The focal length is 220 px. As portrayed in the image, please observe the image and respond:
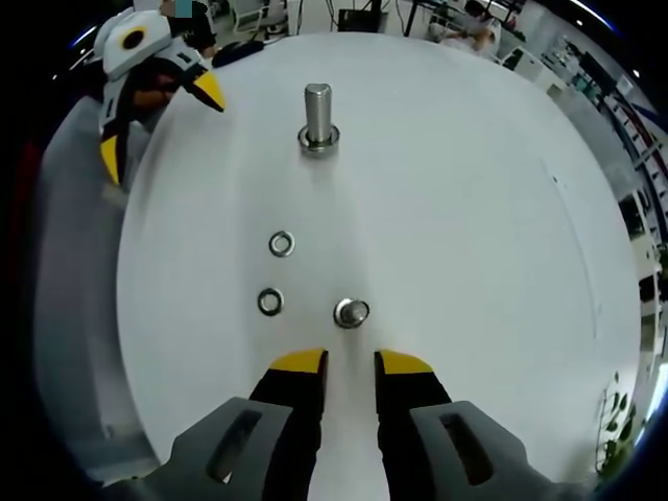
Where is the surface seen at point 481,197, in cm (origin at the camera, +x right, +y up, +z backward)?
(13.7, 5.6, -18.1)

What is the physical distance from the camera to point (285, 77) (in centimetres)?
23.1

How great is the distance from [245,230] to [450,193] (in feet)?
0.584

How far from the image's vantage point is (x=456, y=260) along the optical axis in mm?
160

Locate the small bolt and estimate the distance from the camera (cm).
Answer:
(352, 312), 14.6 cm

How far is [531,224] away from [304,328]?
9.95 inches

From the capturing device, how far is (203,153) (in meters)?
0.184

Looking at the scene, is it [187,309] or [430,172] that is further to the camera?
[430,172]

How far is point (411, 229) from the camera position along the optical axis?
0.166 meters

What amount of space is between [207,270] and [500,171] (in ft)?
1.024

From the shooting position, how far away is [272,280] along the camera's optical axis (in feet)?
0.492

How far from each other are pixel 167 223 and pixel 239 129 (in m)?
0.124

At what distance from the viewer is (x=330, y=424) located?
0.121 meters

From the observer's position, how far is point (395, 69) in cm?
25.2

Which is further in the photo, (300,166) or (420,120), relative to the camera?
(420,120)

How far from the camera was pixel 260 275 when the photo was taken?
0.150 metres

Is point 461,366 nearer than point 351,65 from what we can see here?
Yes

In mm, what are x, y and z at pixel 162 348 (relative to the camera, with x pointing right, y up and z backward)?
(-150, -78, -127)

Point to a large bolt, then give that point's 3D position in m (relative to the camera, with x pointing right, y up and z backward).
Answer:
[318,113], at (-0.017, 0.105, -0.139)
